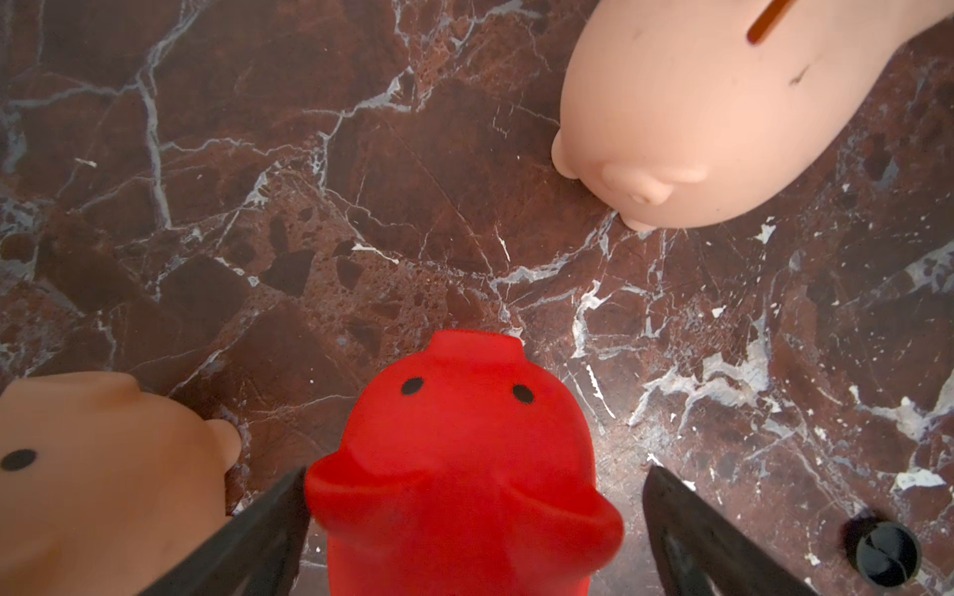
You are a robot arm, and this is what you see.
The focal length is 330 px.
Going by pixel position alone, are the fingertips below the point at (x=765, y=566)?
no
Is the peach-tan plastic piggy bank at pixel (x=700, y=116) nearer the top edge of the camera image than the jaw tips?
yes
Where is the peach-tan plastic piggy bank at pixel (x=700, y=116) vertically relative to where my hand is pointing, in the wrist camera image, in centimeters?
8.8 cm up
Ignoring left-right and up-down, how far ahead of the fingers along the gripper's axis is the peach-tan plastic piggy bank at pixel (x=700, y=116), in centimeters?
5.0 cm
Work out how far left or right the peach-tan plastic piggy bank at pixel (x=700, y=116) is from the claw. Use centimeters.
6.8 cm to the right
